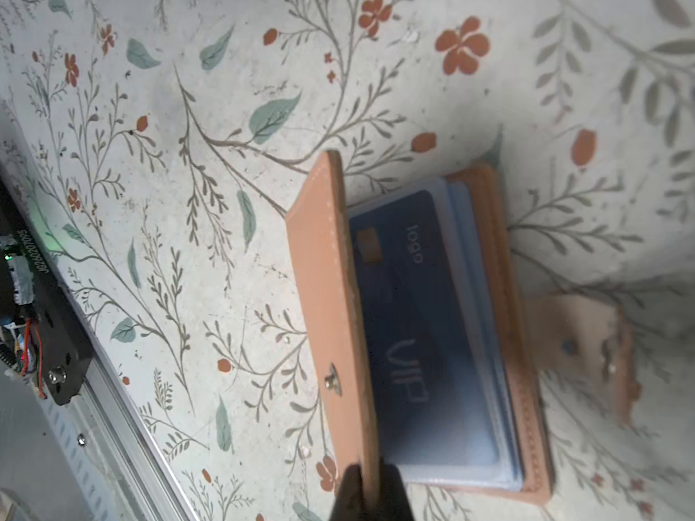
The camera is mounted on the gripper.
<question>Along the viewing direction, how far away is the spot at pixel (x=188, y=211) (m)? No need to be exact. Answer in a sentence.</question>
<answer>As far as I can tell, the spot at pixel (x=188, y=211) is 0.21m from the camera.</answer>
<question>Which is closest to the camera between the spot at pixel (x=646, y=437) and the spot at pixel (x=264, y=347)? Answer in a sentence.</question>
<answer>Checking the spot at pixel (x=646, y=437) against the spot at pixel (x=264, y=347), the one with less depth is the spot at pixel (x=646, y=437).</answer>
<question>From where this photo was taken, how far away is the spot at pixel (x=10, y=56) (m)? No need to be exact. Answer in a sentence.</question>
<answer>Relative to the camera, the spot at pixel (x=10, y=56) sits at a depth of 0.30m.</answer>
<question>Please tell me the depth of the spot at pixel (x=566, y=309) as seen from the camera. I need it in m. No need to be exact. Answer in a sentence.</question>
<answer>The estimated depth of the spot at pixel (x=566, y=309) from the camera is 0.11m.</answer>
